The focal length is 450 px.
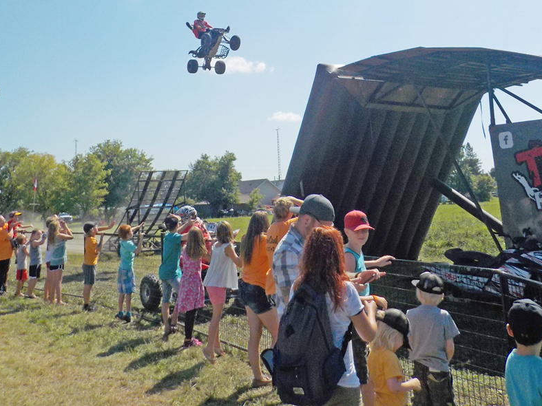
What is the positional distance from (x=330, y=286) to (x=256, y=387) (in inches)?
112

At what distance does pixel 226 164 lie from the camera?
7344 centimetres

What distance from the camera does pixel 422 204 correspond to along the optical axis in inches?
426

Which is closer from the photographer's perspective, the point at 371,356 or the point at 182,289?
the point at 371,356

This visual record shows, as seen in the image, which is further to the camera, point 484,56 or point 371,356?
point 484,56

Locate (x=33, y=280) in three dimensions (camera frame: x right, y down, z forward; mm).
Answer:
(-5237, 1708, 10020)

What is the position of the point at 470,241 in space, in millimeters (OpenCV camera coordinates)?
(8448, 1646, 19212)

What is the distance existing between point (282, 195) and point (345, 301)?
6887 mm

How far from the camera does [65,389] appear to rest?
16.8 feet

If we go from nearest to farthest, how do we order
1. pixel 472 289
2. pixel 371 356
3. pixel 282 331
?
pixel 282 331, pixel 371 356, pixel 472 289

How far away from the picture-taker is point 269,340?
651 cm

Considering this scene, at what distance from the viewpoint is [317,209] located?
3.23 m

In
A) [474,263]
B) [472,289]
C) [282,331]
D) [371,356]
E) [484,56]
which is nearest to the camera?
[282,331]

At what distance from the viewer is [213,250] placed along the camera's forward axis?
5829 mm

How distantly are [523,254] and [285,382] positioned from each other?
5957 mm

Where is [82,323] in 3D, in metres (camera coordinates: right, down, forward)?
(-3.21, 2.06, 7.74)

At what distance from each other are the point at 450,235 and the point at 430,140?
42.5 feet

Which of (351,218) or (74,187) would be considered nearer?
(351,218)

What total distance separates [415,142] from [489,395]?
6.31 meters

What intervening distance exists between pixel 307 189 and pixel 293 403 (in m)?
7.02

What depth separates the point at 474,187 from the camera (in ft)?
223

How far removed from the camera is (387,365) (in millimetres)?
3009

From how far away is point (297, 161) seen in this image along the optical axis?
9250mm
